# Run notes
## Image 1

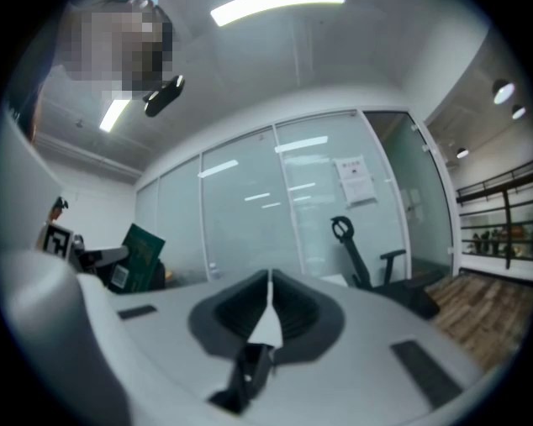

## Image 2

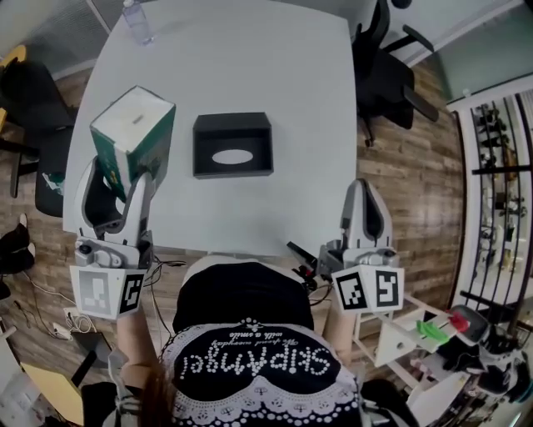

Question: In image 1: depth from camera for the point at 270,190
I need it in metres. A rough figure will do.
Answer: 1.3 metres.

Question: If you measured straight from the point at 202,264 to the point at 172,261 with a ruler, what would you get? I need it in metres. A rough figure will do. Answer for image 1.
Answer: Just about 0.6 metres.

